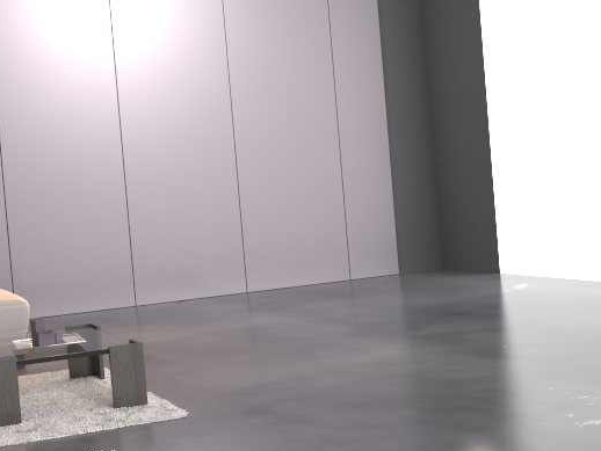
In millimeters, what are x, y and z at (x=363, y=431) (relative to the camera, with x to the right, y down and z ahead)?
(225, 746, 3762)

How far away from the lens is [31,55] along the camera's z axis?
8.06m

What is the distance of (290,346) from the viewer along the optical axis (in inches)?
229

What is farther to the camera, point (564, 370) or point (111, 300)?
point (111, 300)

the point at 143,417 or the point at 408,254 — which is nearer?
the point at 143,417

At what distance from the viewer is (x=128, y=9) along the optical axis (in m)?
8.40

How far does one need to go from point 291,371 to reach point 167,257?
12.1 feet

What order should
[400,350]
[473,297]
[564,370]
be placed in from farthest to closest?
[473,297]
[400,350]
[564,370]

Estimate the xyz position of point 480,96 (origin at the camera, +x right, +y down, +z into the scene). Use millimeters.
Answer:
(1522, -1096, 8938)

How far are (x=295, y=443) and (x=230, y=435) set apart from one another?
0.98 feet

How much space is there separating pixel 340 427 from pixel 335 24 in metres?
5.93

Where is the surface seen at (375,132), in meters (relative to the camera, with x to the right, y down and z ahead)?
(0.67, -0.84, 9.38)

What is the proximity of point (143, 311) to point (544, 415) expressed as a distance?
4.71 metres

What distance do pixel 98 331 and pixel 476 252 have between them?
16.2 ft

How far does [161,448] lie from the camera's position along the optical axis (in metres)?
3.70

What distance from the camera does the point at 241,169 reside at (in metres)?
8.83

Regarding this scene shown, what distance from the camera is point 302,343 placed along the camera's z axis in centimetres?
588

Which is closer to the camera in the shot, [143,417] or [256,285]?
[143,417]

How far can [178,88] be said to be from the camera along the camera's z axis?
8.59m

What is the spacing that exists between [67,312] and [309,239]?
2235 mm

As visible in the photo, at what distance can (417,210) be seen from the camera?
9597mm

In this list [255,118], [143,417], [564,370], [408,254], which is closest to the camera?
[143,417]

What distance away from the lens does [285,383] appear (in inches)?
187
